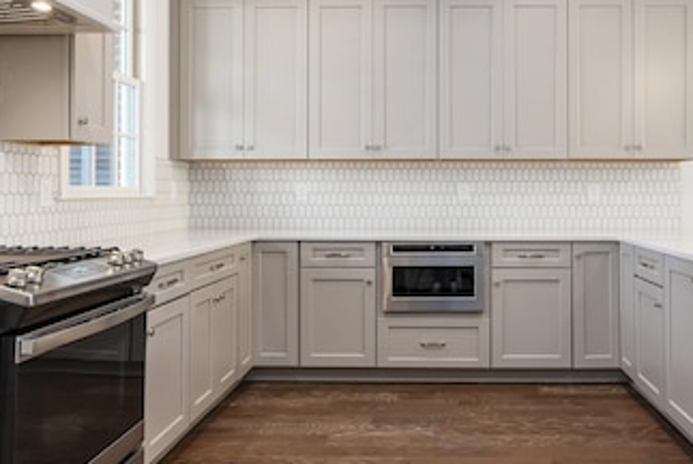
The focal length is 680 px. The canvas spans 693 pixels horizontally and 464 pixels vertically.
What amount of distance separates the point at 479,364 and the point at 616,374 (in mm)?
859

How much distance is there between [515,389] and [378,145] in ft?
5.69

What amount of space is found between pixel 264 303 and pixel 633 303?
2190 millimetres

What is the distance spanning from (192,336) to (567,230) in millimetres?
2564

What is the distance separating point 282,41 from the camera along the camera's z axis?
4.42 meters

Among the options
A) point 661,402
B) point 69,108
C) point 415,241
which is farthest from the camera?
point 415,241

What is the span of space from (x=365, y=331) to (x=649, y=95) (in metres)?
2.33

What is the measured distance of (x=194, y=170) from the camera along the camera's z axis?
483 cm

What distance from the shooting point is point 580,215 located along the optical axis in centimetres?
451

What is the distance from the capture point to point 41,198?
3.10m

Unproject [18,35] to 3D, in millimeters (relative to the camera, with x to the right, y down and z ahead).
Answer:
(-1258, -771, 2770)

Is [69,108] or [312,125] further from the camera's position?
[312,125]

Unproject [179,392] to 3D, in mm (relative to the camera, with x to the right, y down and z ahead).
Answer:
(-715, 691, 3164)

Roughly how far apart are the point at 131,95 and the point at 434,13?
191 centimetres

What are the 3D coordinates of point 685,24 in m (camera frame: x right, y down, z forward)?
(2.16, -1.32, 4.03)

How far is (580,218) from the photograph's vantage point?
14.8 feet

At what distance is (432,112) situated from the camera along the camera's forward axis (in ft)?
14.1

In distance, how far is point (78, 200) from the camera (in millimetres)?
3367

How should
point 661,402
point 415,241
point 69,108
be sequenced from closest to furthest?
point 69,108 < point 661,402 < point 415,241

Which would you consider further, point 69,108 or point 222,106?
point 222,106

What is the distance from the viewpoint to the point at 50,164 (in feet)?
10.4

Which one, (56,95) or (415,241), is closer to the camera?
(56,95)

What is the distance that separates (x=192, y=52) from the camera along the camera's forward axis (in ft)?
14.7
